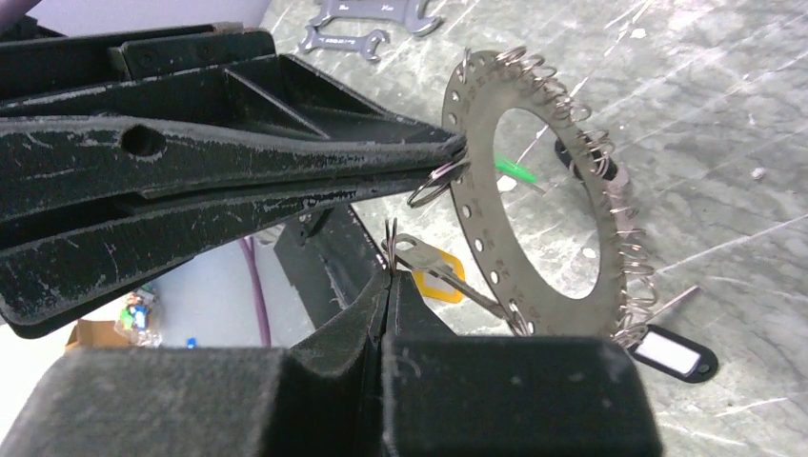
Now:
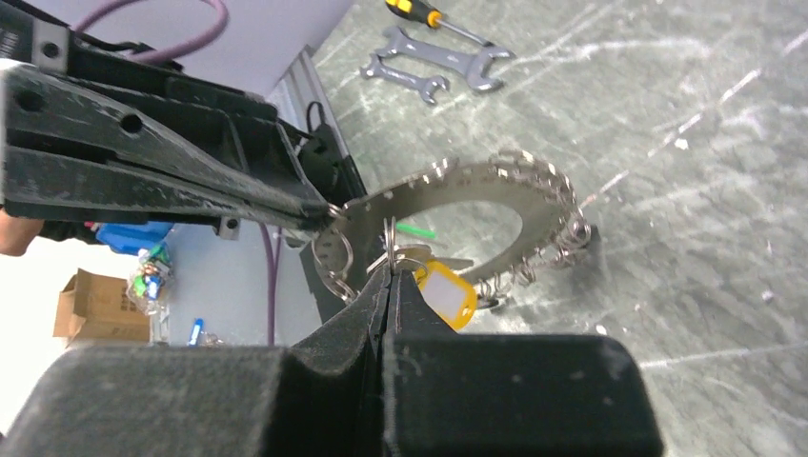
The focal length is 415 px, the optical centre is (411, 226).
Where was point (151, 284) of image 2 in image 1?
[138, 314]
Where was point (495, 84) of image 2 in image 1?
[435, 22]
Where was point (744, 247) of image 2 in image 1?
[724, 126]
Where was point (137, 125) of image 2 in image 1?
moved
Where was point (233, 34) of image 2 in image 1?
hidden
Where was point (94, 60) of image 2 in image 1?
moved
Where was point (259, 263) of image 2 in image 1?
[237, 268]
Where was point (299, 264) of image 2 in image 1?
[276, 260]
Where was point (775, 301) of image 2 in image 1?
[767, 177]
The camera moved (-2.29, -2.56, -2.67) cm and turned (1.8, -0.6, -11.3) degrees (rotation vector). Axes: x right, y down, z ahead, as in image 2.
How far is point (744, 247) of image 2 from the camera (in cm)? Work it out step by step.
Match in image 1: (724, 126)
Lens distortion: small
Without the rotation = (724, 126) rotated by (-1.8, 0.6, 11.3) degrees = (742, 203)
Disparity in y = 203 - 247 = -44 px
Pixels from centre = 203 - 226 = -23 px
Depth = (focal length * move down - pixels from centre * move ahead) / disparity = (415 * (-2.56) - (-23) * (-2.67)) / (-44) = (-1062.4 - 61.41) / (-44) = -1123.81 / (-44) = 25.5 cm
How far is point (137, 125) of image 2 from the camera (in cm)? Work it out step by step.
Match in image 1: it moved, so can't triangulate
Depth ~ 16.0 cm
